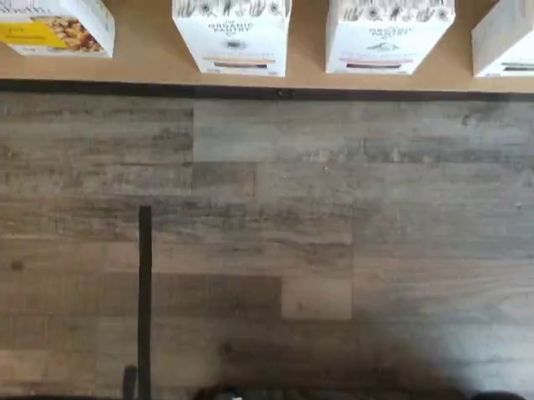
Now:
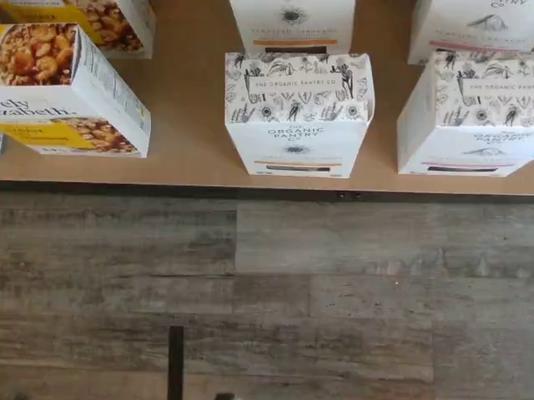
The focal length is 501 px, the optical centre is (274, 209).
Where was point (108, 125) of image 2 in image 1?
[79, 23]
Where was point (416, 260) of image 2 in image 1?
[343, 149]
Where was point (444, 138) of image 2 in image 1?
[347, 33]
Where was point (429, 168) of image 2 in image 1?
[347, 66]
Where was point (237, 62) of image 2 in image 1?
out of view
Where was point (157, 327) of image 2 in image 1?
[128, 206]
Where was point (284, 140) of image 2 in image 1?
[223, 35]
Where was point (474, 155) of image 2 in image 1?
[376, 50]
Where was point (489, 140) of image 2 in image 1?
[382, 35]
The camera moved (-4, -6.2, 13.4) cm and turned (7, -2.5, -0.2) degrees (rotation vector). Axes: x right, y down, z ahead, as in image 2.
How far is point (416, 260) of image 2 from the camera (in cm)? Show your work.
Match in image 1: (343, 149)
Lens distortion: small
Corrected for the turn = (343, 149) rotated by (-7, 2.5, 0.2) degrees = (365, 211)
Parallax in x = 365 - 416 = -51 px
Pixels from centre = 365 - 274 = 91 px
Depth = (focal length · move right - pixels from centre · move ahead) / parallax = (501 · (-4) - 91 · 13.4) / (-51) = (-2004 - 1219.4) / (-51) = -3223.4 / (-51) = 63.2 cm
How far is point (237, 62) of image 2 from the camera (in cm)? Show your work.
Match in image 1: out of view, so can't triangulate
Estimated depth ≈ 42.6 cm
